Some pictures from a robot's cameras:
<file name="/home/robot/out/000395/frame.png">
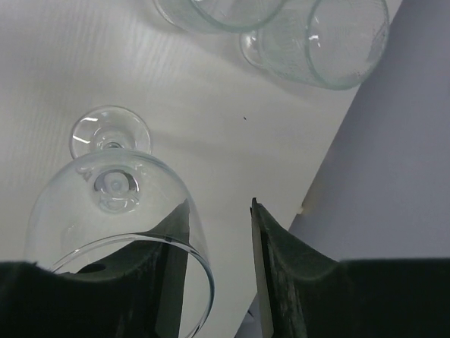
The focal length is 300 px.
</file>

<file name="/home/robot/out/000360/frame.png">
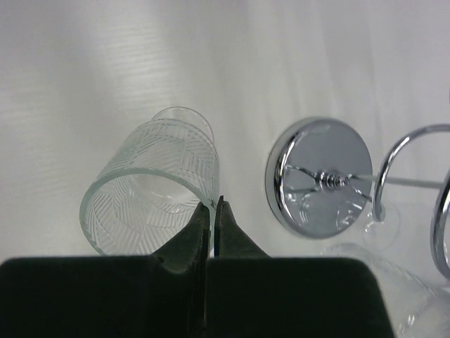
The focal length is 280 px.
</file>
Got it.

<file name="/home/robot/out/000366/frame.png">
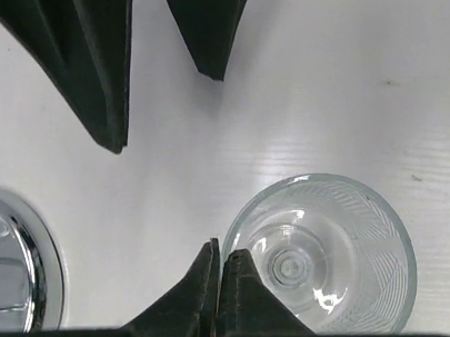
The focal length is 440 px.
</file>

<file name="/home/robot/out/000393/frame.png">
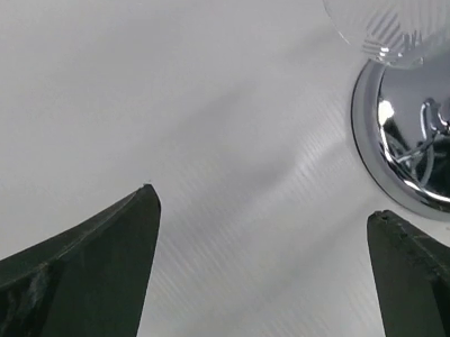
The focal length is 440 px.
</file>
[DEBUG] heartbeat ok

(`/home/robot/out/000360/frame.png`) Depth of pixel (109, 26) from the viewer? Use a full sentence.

Pixel (109, 26) lies at roughly 24.8 cm from the camera.

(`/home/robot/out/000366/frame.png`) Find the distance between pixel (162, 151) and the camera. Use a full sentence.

From the lens, pixel (162, 151) is about 29.2 cm away.

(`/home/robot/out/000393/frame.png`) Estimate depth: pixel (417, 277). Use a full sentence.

Measured from the camera, pixel (417, 277) is 9.3 cm away.

